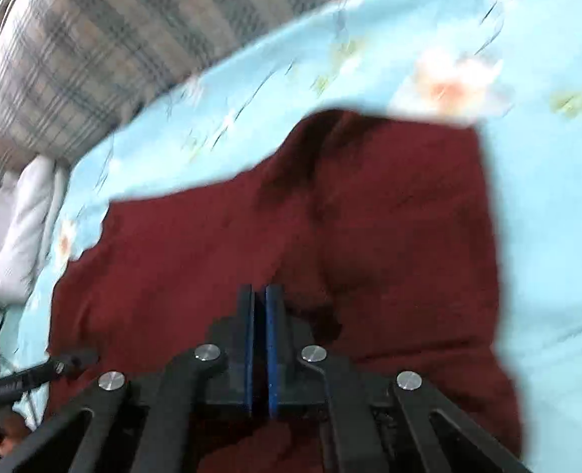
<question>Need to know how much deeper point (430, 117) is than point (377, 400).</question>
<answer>5.3 in.</answer>
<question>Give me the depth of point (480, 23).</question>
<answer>7.8 in.</answer>
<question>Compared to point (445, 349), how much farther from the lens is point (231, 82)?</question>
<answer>8.1 in.</answer>
